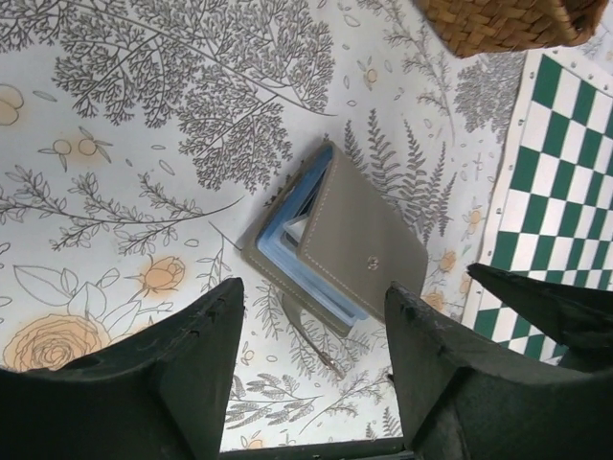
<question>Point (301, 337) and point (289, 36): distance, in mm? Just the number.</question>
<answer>173</answer>
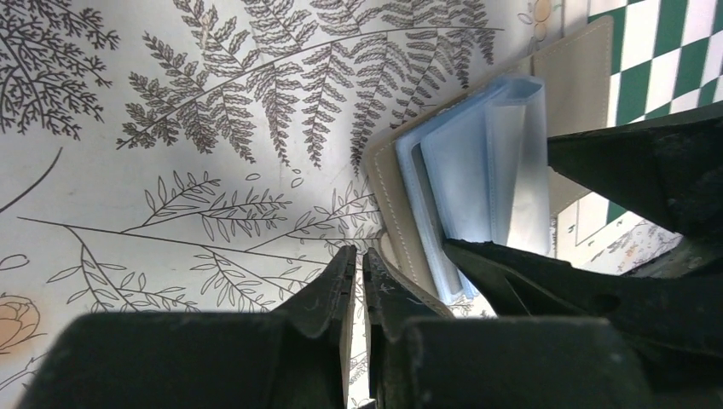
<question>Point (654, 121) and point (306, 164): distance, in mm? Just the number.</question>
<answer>151</answer>
